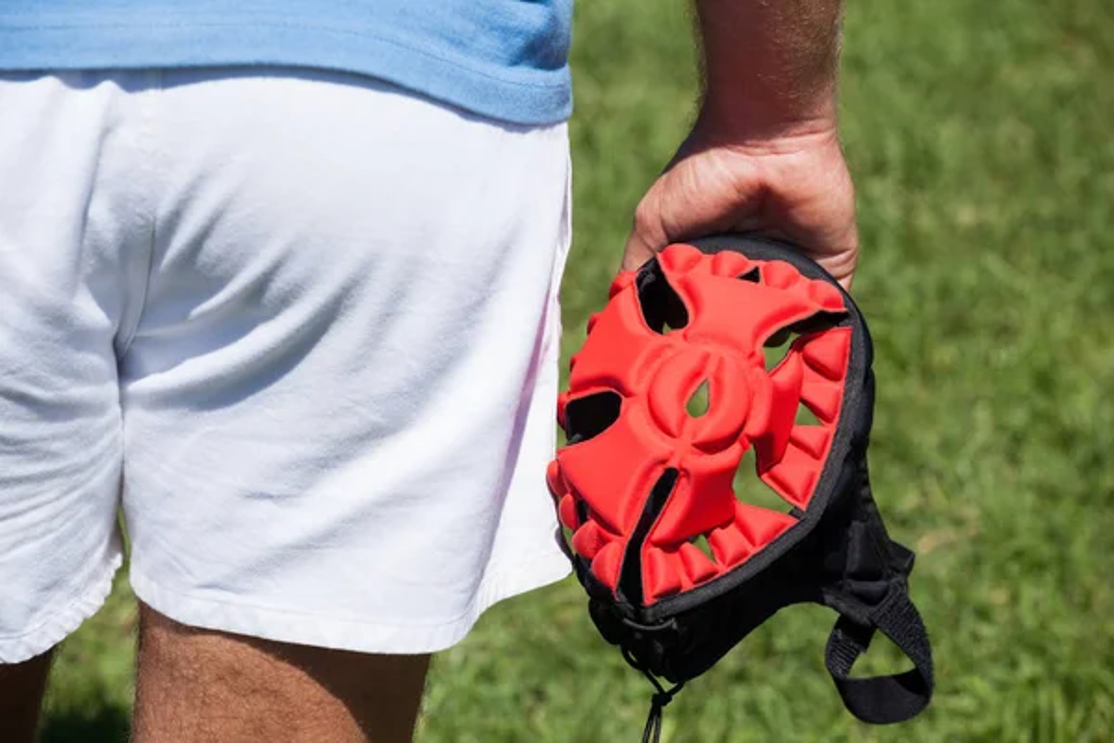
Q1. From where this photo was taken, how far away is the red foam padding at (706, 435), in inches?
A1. 44.7 inches

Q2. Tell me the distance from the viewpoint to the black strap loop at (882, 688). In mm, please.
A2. 1254 millimetres

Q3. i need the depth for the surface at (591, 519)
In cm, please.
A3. 115.5 centimetres

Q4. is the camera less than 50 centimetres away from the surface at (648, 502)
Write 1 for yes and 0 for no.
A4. 0

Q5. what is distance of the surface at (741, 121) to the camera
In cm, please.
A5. 119.8 centimetres

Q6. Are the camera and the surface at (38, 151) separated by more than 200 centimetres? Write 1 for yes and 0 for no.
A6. 0

